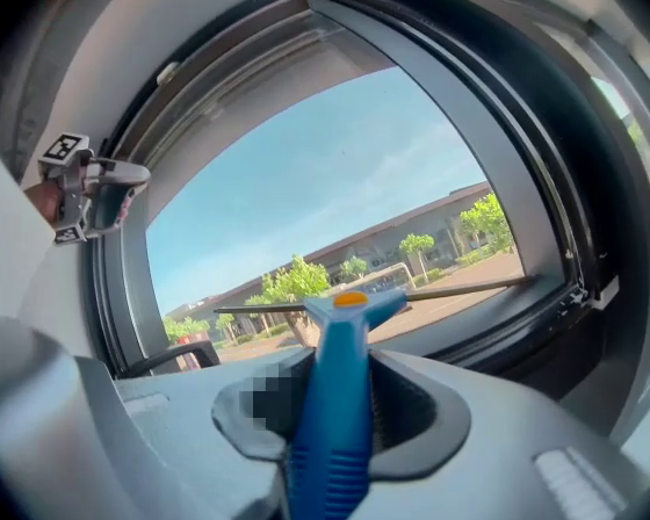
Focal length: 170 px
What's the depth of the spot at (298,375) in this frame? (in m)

about 0.078 m

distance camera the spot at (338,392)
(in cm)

about 7.7 cm

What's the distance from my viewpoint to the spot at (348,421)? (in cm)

about 6.6 cm

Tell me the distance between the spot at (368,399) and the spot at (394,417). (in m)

about 0.017 m

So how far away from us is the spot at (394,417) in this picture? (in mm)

about 67 mm

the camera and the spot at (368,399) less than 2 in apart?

no

